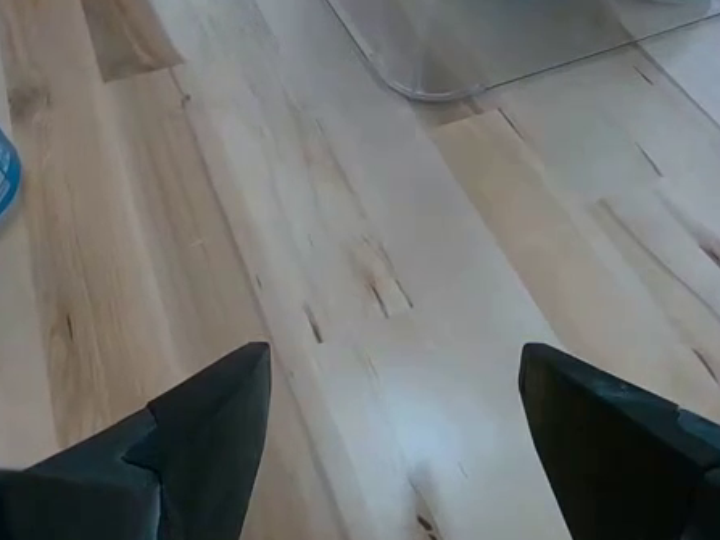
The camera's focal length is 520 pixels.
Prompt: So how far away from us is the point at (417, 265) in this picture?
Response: In this image, the depth of the point at (417, 265) is roughly 207 mm.

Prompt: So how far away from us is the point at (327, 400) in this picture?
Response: In this image, the depth of the point at (327, 400) is roughly 180 mm.

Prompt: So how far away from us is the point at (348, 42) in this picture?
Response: In this image, the depth of the point at (348, 42) is roughly 270 mm.

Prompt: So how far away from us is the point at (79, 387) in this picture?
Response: In this image, the depth of the point at (79, 387) is roughly 178 mm.

